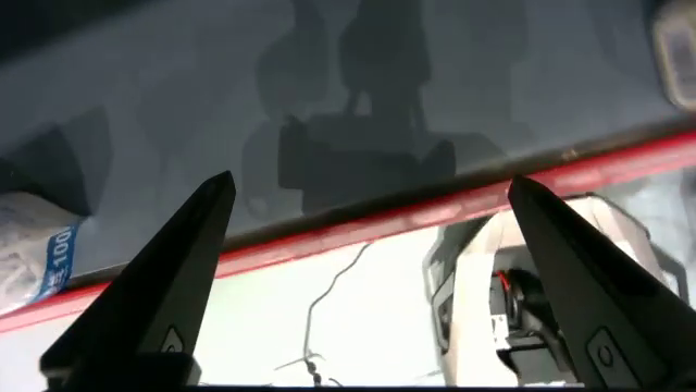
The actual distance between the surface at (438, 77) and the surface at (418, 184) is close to 5.4 centimetres.
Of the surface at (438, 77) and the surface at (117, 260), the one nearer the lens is the surface at (438, 77).
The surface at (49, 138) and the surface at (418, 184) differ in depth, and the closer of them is the surface at (418, 184).
